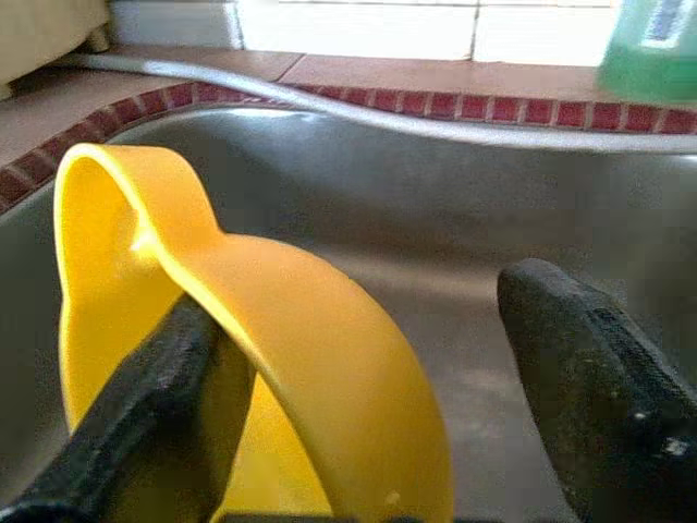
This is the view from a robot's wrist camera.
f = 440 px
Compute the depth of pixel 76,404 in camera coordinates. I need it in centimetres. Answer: About 11.6 cm
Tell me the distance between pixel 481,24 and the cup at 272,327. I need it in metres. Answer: About 0.320 m
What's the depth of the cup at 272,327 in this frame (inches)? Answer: About 2.6 in
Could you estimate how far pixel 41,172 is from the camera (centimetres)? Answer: About 24.8 cm
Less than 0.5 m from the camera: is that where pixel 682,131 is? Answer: Yes
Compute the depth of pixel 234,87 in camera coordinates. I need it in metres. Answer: About 0.306 m
